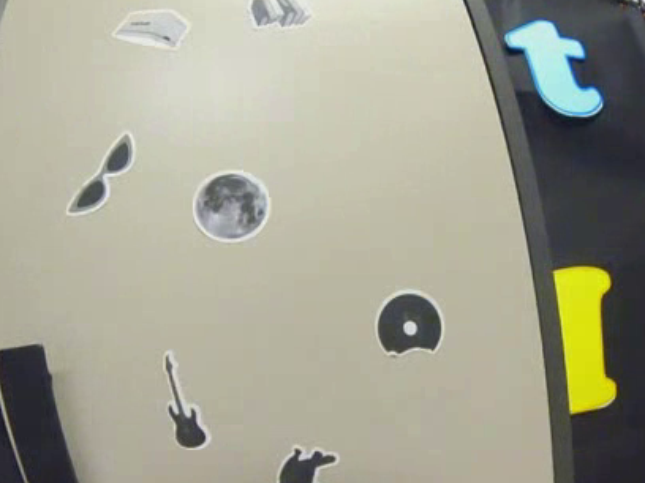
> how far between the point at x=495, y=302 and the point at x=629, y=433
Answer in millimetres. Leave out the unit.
876
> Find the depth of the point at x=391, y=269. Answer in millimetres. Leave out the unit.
293
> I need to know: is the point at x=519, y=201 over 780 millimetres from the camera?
No
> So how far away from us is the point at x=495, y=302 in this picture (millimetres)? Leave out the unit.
301
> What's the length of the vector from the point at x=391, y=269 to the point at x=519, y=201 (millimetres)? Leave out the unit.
104
